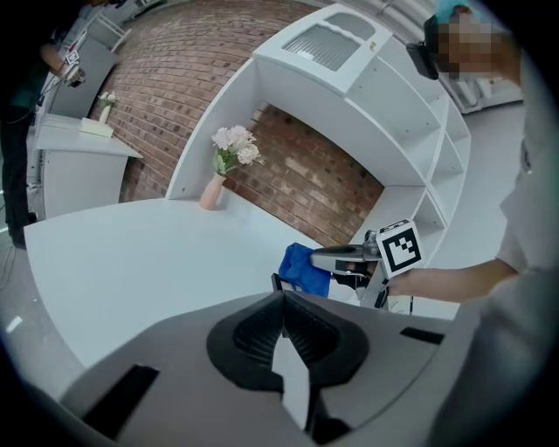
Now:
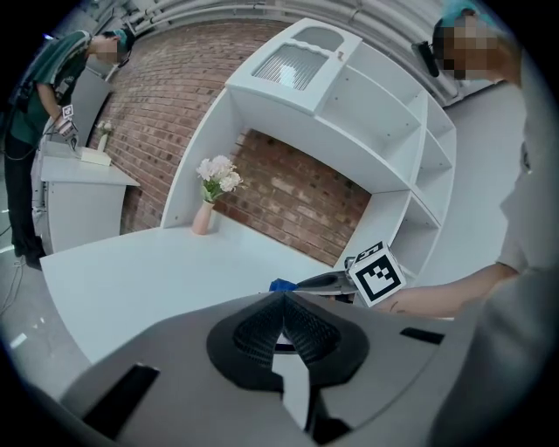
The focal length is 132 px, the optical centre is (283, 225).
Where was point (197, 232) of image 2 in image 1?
[205, 207]
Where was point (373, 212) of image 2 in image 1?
[384, 204]
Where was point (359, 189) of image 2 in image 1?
[372, 179]
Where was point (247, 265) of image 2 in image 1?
[258, 245]
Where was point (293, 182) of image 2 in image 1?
[307, 165]
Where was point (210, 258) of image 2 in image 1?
[221, 235]
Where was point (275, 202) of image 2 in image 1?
[287, 184]
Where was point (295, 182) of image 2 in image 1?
[310, 164]
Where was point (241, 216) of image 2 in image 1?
[250, 194]
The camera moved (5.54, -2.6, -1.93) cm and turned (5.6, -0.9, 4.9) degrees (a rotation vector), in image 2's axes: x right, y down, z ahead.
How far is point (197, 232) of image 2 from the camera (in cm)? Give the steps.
Match in image 1: (205, 207)
Lens distortion: too large to triangulate
Estimated depth ≈ 45.2 cm
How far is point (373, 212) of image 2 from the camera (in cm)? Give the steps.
Match in image 1: (384, 204)
Lens distortion: too large to triangulate
Estimated depth ≈ 51.4 cm
